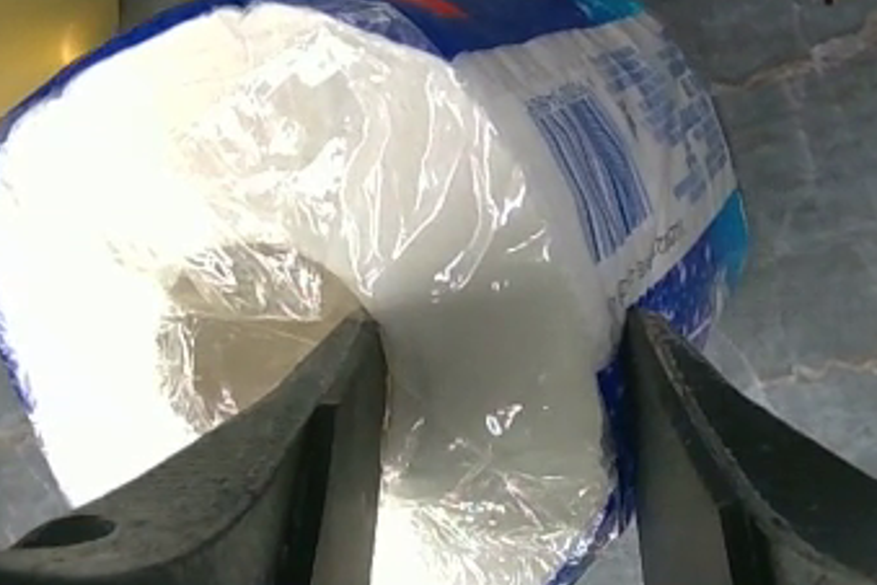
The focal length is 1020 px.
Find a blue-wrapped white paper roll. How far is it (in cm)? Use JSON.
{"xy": [482, 161], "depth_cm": 12.6}
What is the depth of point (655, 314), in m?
0.140
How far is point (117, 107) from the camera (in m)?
0.142
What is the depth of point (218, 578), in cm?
6.1
